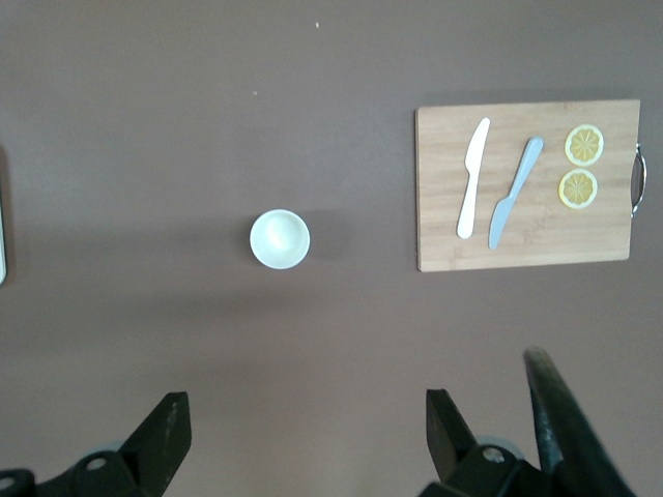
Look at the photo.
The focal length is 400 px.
The spot at pixel 312,349 appears at a camera distance of 0.62 m.
Along the camera's viewing axis, the spot at pixel 329,276 is 0.61 m out.
The estimated depth of the spot at pixel 416,250 from the camera is 0.61 m.
The spot at pixel 90,451 lies at a distance from the spot at pixel 329,276 of about 0.47 m.
The spot at pixel 433,141 lies at roughly 0.57 m from the camera.
Going straight from the spot at pixel 433,141 to the spot at pixel 416,250 covers 0.16 m.
